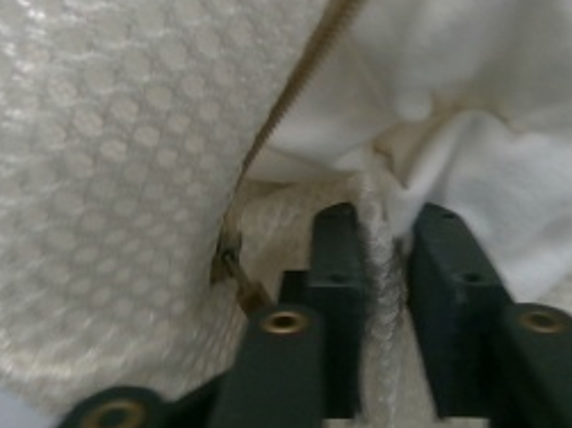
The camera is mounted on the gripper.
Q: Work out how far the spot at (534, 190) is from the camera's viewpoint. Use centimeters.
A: 10.3 centimeters
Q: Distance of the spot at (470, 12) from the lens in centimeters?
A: 8.7 centimeters
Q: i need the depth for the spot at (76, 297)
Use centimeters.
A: 8.3 centimeters
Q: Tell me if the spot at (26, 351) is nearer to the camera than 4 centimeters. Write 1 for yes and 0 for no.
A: 0
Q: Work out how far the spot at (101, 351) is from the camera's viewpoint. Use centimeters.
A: 9.1 centimeters
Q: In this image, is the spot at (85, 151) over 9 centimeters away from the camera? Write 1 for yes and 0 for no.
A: 0
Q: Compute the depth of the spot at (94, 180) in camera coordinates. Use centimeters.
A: 7.4 centimeters
